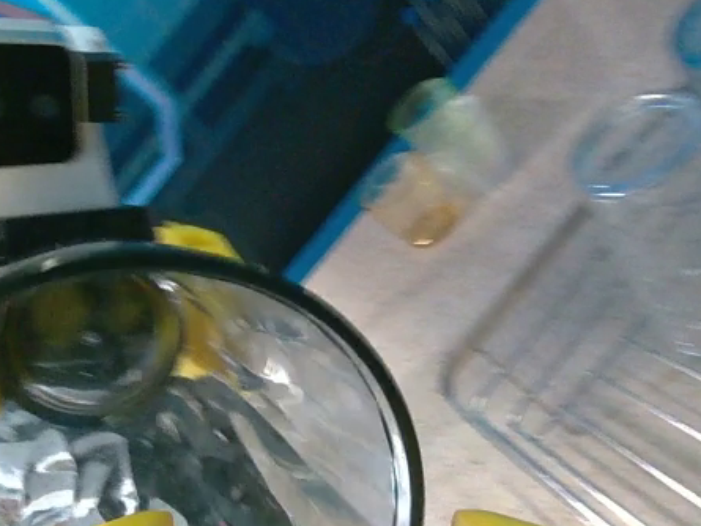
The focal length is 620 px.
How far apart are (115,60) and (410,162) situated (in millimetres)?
436

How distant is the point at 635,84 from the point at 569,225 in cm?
15.9

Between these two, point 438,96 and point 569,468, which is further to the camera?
point 438,96

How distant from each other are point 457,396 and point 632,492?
0.517 ft

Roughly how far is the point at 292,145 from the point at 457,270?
31.3 centimetres

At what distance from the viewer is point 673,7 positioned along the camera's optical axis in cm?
62.0

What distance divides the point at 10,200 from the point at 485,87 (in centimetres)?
65.0

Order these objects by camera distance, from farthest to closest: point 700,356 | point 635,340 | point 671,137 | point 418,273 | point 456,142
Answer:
1. point 418,273
2. point 456,142
3. point 635,340
4. point 700,356
5. point 671,137

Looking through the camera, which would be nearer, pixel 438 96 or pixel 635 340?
pixel 635 340

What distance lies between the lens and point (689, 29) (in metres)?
0.328

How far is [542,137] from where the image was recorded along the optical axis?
2.070ft

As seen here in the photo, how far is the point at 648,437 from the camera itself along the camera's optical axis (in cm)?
38.1

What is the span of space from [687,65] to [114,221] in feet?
0.922

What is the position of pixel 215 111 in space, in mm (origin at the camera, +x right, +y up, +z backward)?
(-163, 181, -745)

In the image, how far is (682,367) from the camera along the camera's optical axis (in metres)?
0.396

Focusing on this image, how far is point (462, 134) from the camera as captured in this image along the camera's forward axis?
1.945 feet

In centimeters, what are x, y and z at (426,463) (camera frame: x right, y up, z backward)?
(5.9, -15.7, -47.7)

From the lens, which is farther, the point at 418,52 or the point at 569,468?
the point at 418,52

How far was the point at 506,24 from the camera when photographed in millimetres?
872

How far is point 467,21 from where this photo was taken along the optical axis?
856 mm

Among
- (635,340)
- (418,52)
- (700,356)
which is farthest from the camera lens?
(418,52)

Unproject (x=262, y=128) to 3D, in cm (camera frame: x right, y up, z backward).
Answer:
(-11.1, 16.6, -77.6)

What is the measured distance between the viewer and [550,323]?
0.484 metres
